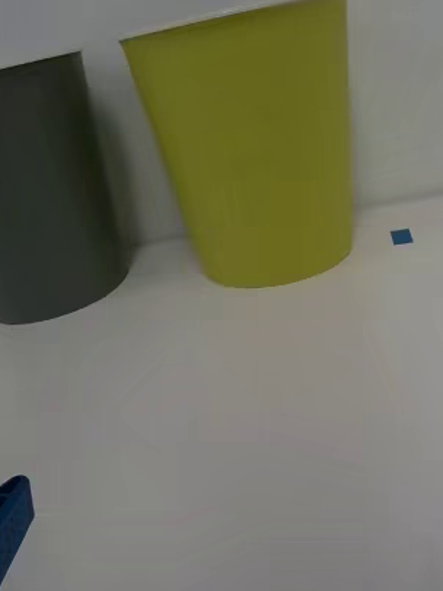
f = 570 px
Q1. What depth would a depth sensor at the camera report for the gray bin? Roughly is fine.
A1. 52 centimeters.

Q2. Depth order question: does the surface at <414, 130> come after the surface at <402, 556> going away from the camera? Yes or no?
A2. Yes.

